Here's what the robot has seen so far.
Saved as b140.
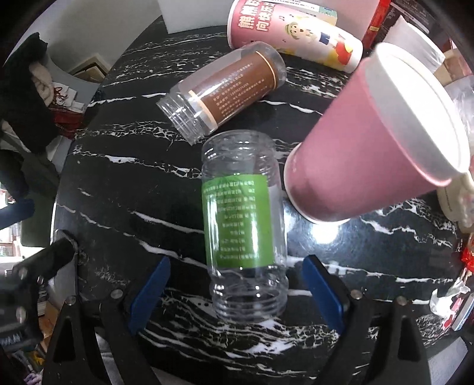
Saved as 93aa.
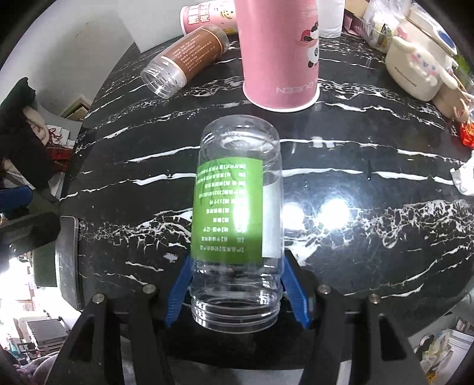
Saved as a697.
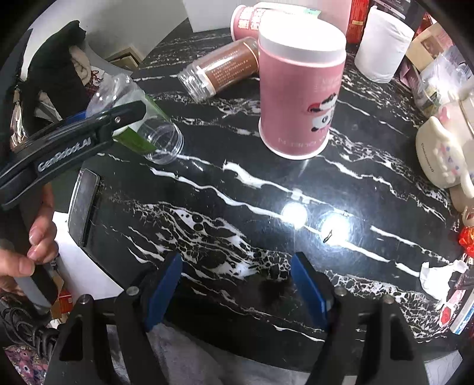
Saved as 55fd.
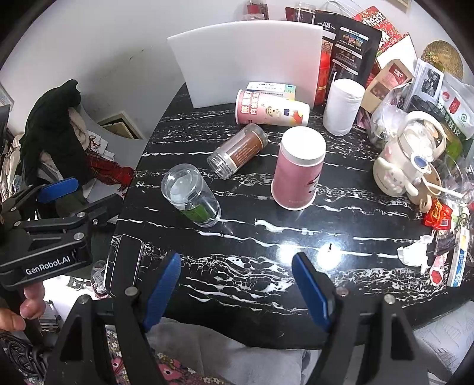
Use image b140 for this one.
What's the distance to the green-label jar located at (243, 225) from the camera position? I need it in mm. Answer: Roughly 106 mm.
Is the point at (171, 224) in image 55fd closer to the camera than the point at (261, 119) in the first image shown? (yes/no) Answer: No.
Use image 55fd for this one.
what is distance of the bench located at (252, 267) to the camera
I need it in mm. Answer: Roughly 298 mm.
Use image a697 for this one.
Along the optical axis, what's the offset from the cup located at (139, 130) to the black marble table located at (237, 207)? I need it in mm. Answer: Roughly 53 mm.
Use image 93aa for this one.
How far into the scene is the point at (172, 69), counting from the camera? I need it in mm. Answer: Roughly 159 mm.
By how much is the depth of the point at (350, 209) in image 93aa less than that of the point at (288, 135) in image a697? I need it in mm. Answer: 28 mm.
